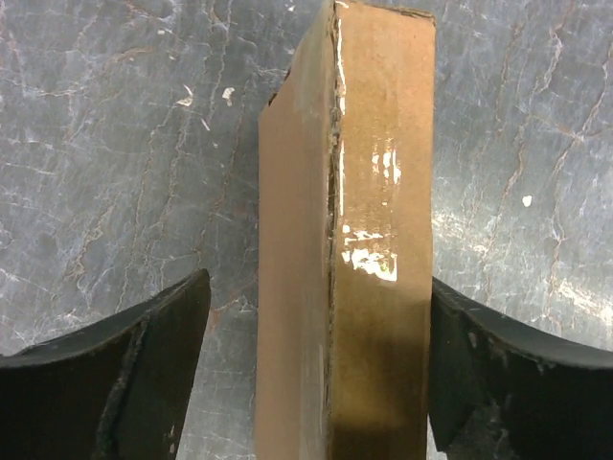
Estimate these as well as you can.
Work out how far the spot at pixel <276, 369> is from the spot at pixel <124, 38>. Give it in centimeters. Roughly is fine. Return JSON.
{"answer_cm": 20}
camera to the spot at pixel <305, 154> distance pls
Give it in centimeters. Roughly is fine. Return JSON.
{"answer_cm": 12}
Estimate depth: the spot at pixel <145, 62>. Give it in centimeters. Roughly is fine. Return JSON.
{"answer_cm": 22}
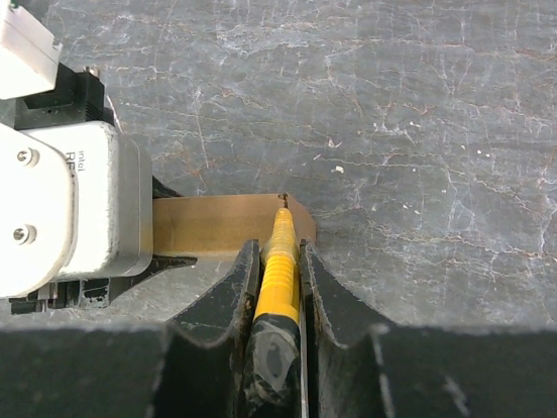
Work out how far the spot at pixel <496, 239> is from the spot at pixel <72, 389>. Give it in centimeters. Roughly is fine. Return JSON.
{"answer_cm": 34}
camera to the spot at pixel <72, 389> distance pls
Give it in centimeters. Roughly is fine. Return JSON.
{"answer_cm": 3}
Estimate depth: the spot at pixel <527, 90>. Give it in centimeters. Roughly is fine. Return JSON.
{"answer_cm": 33}
